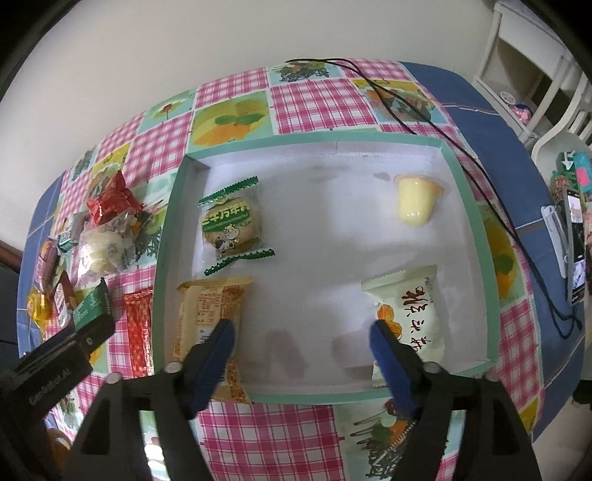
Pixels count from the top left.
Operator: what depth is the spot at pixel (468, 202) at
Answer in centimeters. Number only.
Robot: 17.5
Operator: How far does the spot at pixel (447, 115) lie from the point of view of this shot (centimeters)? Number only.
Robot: 23.7
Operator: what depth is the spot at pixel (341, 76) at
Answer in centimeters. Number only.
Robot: 26.9
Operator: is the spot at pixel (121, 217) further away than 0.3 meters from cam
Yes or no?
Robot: no
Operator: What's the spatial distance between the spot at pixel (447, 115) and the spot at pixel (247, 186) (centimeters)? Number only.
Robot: 31.2
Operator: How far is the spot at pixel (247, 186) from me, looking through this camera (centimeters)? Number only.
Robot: 19.7
